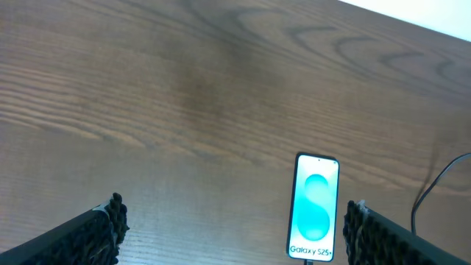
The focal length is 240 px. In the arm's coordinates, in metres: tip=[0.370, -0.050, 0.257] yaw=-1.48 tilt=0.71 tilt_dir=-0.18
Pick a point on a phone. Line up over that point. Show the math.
Phone: pixel (313, 214)
Spot straight below the gripper: (195, 194)
Offset right in the picture ≈ 0.184 m
Offset up in the picture ≈ -0.030 m
Picture right, in the arm's axes = (cos(yaw), sin(yaw)) = (cos(-1.48), sin(-1.48)) = (0.091, -0.996)
Picture up, in the arm's axes = (-sin(yaw), cos(yaw)) = (0.996, 0.091)
Move = offset right × picture right + offset up × picture up = 0.184 × (0.091, -0.996) + (-0.030) × (0.996, 0.091) = (-0.013, -0.186) m
Goal = tip + move = (0.370, -0.050) + (-0.013, -0.186) = (0.357, -0.236) m
Distance to move = √((-0.013)² + (-0.186)²) = 0.186 m
Lined up before moving (within 0.02 m)? 0.186 ≥ 0.02, so no
